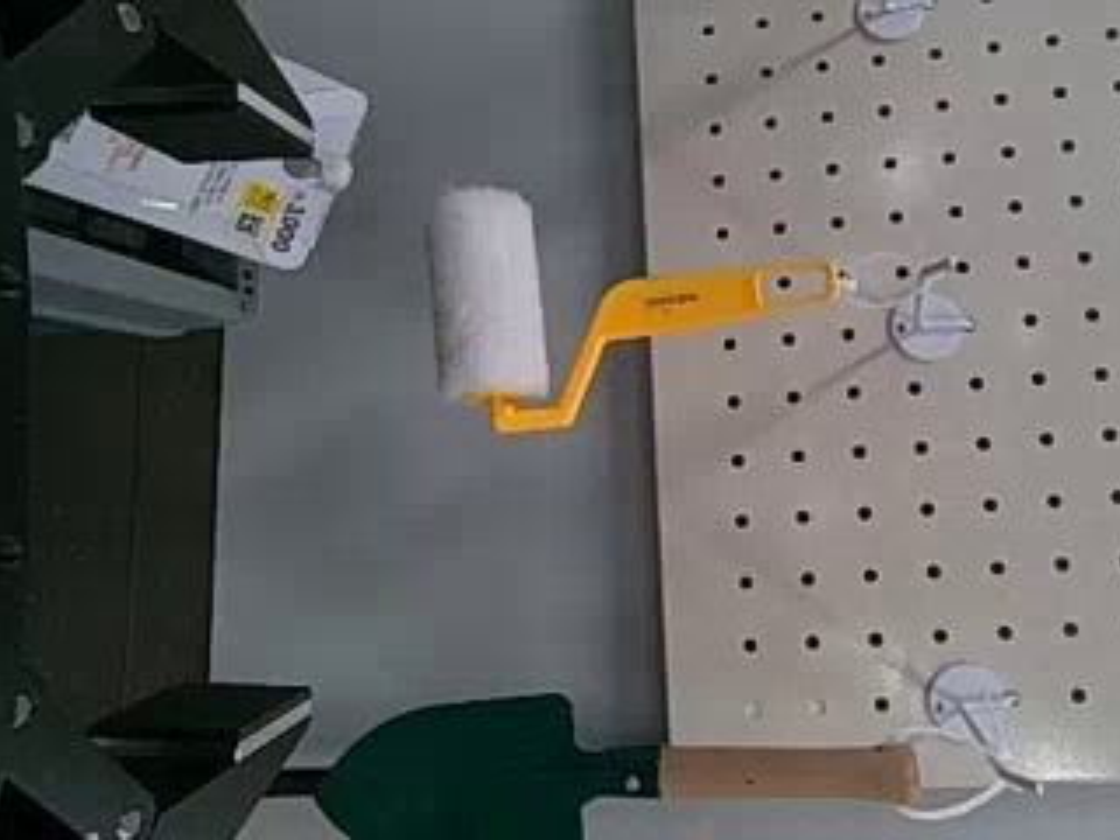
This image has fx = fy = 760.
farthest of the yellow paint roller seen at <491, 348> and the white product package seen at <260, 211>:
the yellow paint roller
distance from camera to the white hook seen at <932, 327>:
36.4 cm
